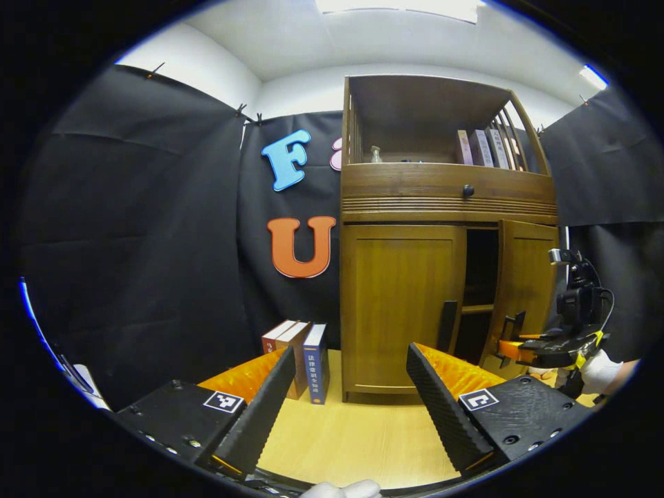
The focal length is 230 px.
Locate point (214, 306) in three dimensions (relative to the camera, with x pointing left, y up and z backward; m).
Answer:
(0.484, -0.259, -0.787)

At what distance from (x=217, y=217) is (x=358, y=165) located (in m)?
0.662

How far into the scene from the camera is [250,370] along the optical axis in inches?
4.23

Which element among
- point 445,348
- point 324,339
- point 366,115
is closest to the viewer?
point 445,348

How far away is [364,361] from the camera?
1.566 feet

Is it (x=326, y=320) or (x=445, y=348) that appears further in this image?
(x=326, y=320)

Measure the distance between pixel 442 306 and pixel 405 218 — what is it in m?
0.230

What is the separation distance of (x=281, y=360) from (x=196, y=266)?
77.4 centimetres

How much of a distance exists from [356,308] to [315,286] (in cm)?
48.7

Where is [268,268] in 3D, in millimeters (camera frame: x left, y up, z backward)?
(287, -95, -959)

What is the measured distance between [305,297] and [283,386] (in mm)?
845

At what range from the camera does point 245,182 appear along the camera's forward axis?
95.3 cm

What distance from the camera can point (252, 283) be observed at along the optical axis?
97.7 cm

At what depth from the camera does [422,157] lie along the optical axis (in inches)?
30.05

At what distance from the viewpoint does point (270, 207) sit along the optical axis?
97.1 cm

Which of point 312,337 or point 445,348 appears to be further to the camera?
point 312,337

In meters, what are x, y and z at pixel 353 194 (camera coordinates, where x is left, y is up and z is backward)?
(-0.043, 0.133, -0.457)

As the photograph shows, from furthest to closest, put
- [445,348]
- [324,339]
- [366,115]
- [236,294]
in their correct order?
1. [236,294]
2. [366,115]
3. [324,339]
4. [445,348]

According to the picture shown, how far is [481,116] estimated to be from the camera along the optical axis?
0.540 m

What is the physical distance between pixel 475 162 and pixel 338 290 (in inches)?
30.68

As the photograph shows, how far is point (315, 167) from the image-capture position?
3.087 ft

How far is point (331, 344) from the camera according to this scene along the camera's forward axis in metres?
0.926

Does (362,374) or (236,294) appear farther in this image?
(236,294)
